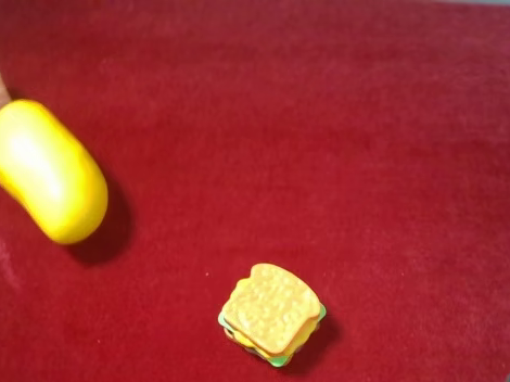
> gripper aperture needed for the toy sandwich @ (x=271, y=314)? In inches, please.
~2.2 in
